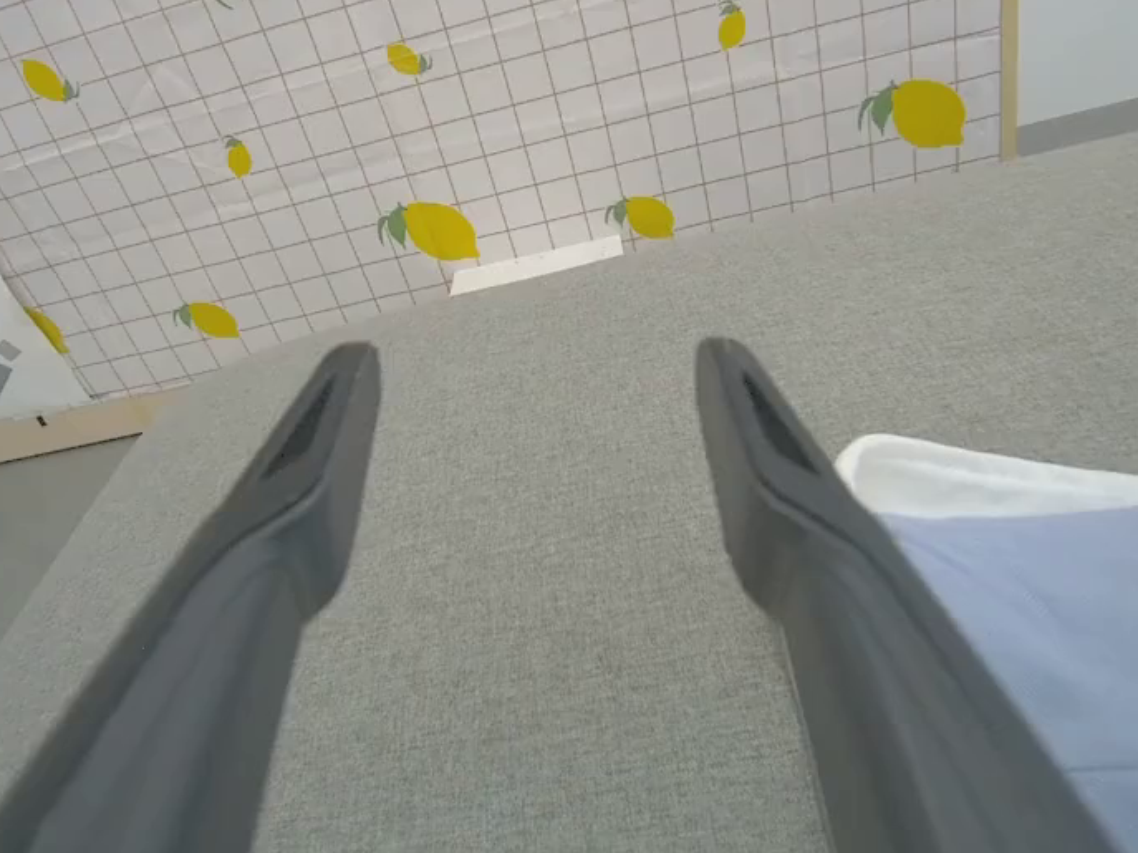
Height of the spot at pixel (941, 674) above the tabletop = 0.16 m
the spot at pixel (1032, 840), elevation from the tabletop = 0.16 m
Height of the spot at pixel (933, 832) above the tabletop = 0.16 m
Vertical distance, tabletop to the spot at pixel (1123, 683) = 0.00 m
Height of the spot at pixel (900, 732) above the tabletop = 0.16 m
